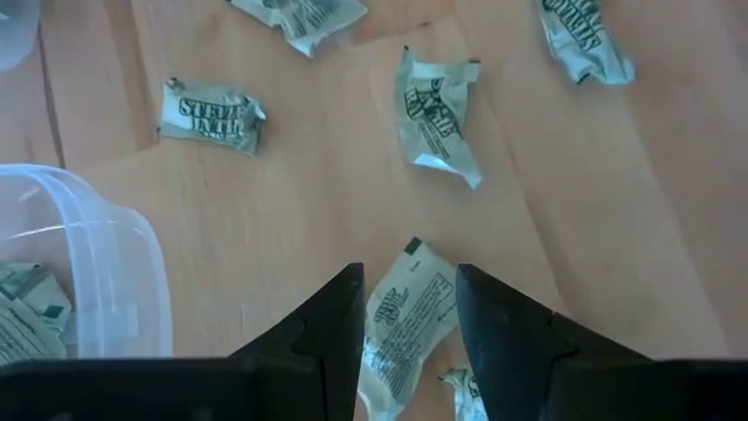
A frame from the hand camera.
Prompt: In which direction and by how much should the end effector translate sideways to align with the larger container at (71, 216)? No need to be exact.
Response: Just about 10 centimetres left.

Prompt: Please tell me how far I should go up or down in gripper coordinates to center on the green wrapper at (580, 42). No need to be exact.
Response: The gripper should go 7 centimetres up.

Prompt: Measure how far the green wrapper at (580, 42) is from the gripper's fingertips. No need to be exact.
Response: Roughly 10 centimetres.

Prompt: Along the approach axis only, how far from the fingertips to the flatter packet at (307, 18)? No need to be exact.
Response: About 7 centimetres, forward only.

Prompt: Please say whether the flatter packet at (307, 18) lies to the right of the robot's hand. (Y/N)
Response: N

